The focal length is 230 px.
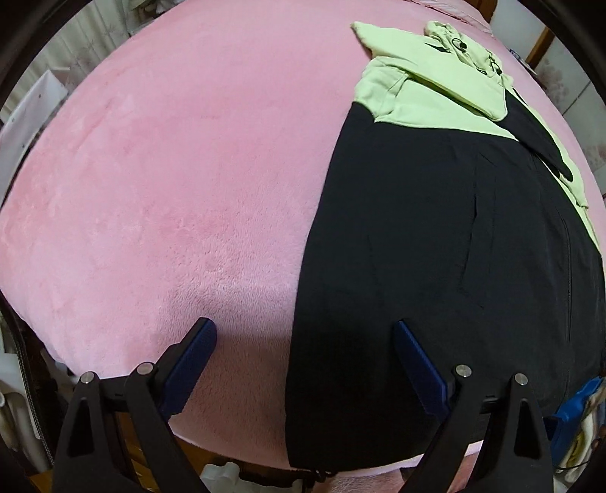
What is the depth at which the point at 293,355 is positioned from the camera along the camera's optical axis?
0.349ft

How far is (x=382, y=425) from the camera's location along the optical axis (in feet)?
0.296

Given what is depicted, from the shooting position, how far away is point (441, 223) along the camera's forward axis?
0.125 metres

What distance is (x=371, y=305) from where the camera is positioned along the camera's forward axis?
0.109 m

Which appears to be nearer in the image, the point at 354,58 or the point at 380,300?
the point at 380,300

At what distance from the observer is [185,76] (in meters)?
0.187

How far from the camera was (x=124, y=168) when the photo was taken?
0.488 ft

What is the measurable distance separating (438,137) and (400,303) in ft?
0.468

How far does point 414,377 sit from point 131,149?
26.2cm

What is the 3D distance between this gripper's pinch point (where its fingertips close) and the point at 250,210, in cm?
7.0

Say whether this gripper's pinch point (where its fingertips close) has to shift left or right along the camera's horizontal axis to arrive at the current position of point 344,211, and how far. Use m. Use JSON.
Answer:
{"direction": "right", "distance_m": 0.023}

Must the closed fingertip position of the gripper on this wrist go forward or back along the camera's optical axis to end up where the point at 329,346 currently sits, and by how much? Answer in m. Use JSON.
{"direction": "back", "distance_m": 0.026}

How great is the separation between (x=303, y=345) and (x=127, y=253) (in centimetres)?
13.2

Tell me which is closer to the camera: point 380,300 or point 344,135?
point 380,300

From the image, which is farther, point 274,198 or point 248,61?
point 248,61

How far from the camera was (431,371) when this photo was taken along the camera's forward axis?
67 mm

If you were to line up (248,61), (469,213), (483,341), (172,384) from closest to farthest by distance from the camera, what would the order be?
(172,384) → (483,341) → (469,213) → (248,61)

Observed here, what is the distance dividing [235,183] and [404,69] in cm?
22.3

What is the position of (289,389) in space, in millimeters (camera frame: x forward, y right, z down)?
(102, -6, 65)

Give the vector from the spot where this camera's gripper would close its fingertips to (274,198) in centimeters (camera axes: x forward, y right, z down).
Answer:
(0.8, -1.6, -7.0)

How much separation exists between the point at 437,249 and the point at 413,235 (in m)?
0.018

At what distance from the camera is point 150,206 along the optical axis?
5.44 inches

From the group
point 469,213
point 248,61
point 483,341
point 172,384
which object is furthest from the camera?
point 248,61

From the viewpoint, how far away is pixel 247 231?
5.23 inches

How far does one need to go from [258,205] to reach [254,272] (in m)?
0.041

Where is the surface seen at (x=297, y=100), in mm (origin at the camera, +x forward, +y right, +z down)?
(168, -4, -134)

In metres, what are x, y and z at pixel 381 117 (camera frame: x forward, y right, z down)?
(0.146, 0.061, -0.105)
